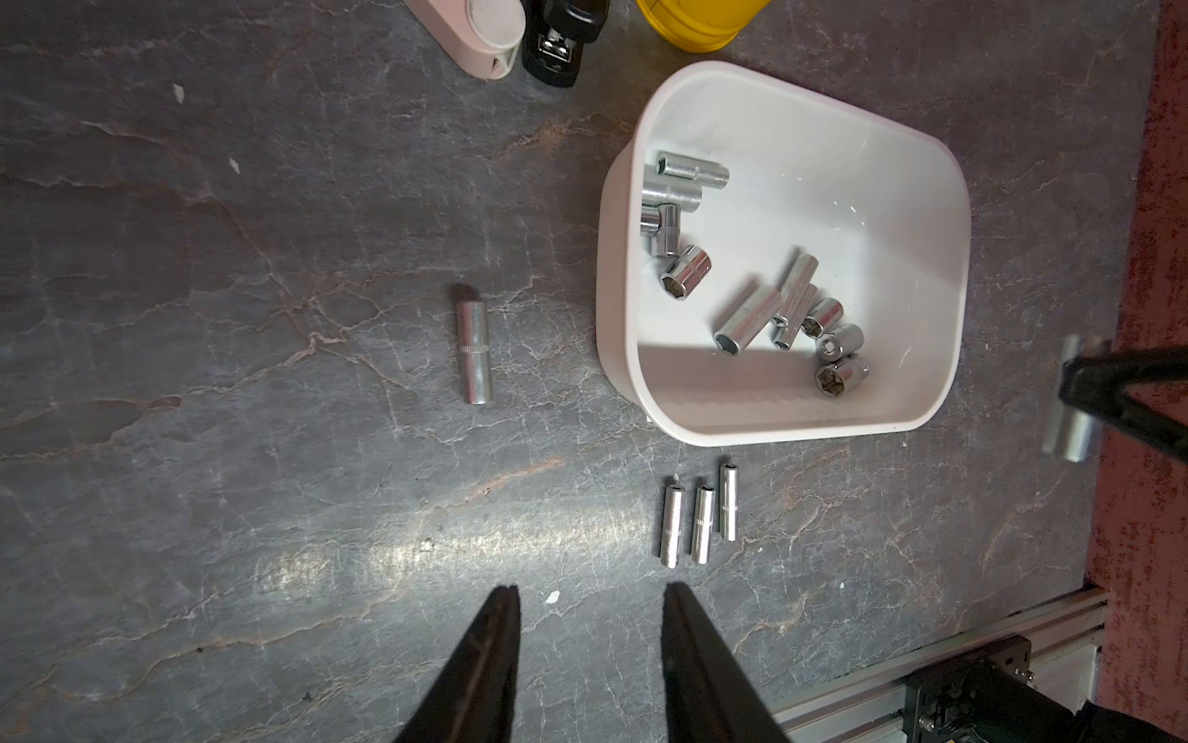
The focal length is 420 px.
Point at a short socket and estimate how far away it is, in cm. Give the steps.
Position in the image: (687, 272)
Endpoints: (668, 293), (704, 252)
Size in pixels = √((704 − 668)² + (293 − 252)²) = 55 px
Physical size ≈ 3.1 cm
Distance = focal length × physical size / size in pixels = 420 × 3.1 / 55 = 23.7 cm
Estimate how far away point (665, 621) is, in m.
0.093
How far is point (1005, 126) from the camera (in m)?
0.383
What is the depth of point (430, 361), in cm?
21.1
